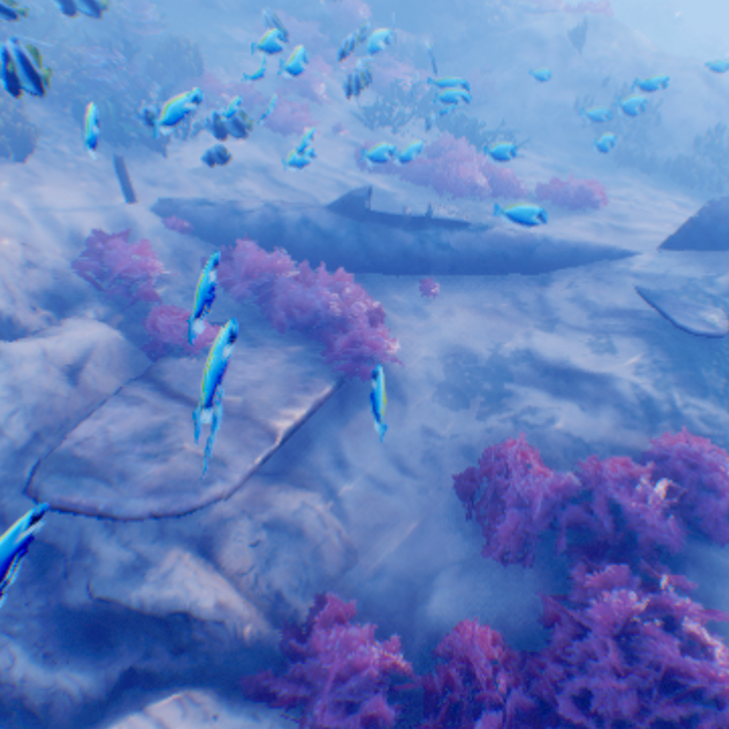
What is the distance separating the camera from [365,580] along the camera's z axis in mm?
7321

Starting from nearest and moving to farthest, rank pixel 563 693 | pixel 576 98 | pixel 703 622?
pixel 563 693 < pixel 703 622 < pixel 576 98

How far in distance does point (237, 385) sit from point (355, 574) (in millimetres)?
2606

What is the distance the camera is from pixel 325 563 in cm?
748

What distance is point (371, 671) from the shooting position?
244 inches

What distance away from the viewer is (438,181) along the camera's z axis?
14007 mm

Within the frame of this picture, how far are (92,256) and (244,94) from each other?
24.7 feet

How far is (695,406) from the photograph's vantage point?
7817 mm

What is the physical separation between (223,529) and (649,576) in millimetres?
4507

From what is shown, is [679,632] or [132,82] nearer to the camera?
[679,632]

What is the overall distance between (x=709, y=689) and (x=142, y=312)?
829 centimetres

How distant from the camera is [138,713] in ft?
21.5

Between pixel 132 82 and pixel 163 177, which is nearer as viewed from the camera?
pixel 163 177

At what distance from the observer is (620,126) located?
18.5 metres

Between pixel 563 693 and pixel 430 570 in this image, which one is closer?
pixel 563 693

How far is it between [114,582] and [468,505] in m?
3.70

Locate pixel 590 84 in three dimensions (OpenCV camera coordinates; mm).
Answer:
(7126, -8844, 18950)

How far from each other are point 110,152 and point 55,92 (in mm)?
1773

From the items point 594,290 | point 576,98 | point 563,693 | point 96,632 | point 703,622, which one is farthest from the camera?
point 576,98

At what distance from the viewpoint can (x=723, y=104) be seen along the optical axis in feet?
57.9

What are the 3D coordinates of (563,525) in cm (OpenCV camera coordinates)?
(220, 174, 695)

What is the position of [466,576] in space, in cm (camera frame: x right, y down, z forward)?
(114, 224, 701)

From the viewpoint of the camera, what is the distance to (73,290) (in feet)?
31.8
